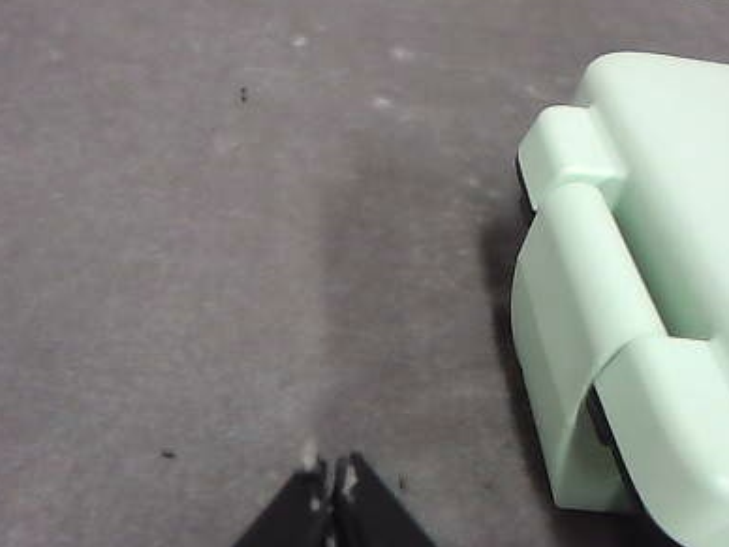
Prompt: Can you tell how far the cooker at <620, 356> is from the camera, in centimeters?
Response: 21.5 cm.

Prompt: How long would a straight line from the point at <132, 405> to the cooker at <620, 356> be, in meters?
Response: 0.149 m.

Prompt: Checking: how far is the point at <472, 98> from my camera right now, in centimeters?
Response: 48.8 cm.

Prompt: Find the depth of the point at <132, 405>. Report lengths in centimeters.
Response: 26.9 cm.

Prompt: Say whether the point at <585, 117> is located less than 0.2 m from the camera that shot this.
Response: No.

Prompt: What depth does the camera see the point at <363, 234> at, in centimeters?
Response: 36.4 cm.

